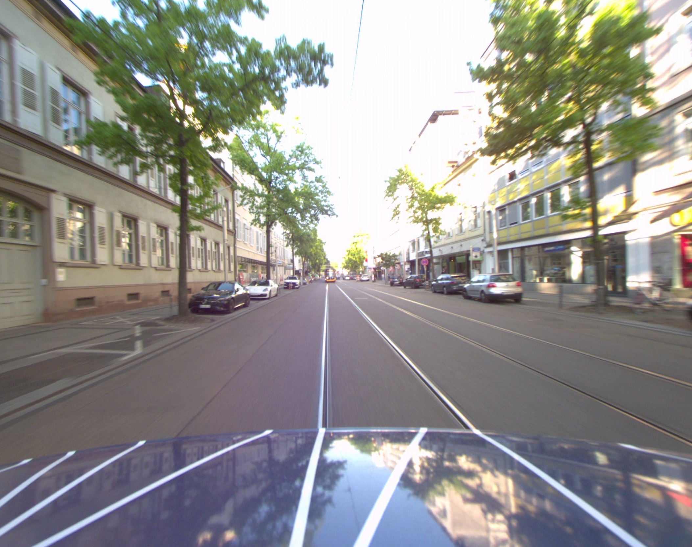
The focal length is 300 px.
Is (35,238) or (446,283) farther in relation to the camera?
(446,283)

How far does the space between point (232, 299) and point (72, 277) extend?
19.4ft

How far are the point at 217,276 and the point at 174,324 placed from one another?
1589cm

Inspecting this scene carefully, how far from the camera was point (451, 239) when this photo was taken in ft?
111

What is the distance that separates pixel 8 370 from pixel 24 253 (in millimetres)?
5963

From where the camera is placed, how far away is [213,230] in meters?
24.3

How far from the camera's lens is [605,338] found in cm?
770

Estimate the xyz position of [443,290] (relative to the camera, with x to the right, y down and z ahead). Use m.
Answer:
(6.90, 1.26, 22.31)

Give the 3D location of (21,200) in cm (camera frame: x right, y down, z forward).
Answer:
(-1020, -227, 863)

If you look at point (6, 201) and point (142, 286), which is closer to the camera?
point (6, 201)

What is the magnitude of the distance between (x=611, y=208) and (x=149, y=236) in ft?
75.5

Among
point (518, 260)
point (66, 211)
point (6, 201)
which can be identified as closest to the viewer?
point (6, 201)

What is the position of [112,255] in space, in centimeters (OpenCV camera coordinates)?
(-1031, -79, 1238)

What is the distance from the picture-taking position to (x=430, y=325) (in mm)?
9618

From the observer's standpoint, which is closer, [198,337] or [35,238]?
[198,337]

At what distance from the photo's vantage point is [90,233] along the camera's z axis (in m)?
11.3

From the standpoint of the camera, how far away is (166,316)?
12512 millimetres

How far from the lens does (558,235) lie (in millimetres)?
18273

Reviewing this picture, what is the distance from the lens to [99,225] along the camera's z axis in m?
11.7

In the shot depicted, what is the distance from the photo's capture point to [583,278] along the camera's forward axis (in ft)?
59.1

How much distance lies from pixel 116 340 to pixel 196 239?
14514 mm

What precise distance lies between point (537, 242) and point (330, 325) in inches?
643

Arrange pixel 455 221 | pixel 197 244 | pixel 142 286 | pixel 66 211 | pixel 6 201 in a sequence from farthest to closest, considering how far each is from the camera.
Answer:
pixel 455 221, pixel 197 244, pixel 142 286, pixel 66 211, pixel 6 201
